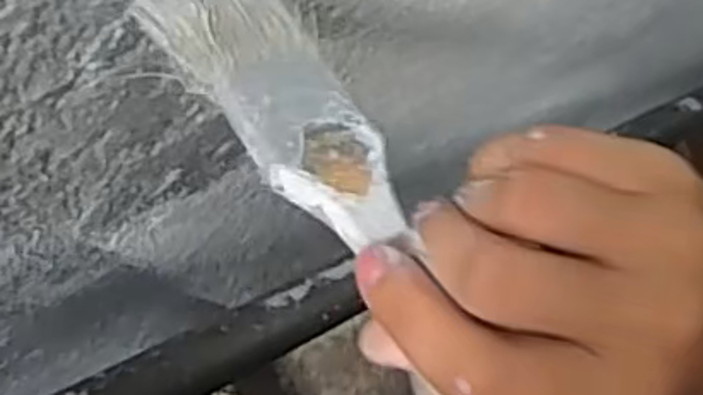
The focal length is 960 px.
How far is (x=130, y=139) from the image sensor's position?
367 millimetres

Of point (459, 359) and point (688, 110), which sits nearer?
point (459, 359)

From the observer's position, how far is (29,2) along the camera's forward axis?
0.25 meters

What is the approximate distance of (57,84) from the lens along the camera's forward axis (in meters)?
0.30

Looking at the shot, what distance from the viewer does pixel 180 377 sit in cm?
42.4

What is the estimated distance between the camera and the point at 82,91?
1.018 feet

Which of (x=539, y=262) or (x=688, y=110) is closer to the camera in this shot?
(x=539, y=262)

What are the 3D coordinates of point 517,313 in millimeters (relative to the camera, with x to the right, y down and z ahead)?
(40, 28, 228)

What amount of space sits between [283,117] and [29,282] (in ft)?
0.78

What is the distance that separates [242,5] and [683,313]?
15.1 centimetres

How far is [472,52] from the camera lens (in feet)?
1.74

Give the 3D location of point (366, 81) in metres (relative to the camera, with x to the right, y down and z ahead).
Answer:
(0.008, -0.057, 0.470)

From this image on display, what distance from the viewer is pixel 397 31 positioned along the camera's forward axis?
1.420 feet

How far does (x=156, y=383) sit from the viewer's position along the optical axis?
417 mm

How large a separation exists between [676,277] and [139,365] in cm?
25.5

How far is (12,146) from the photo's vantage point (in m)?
0.32

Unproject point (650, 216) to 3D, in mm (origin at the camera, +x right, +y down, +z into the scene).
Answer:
(75, 5, 237)

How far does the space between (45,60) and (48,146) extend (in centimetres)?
5.9

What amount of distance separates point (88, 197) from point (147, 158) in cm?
3.1

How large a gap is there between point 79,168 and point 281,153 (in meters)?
0.13
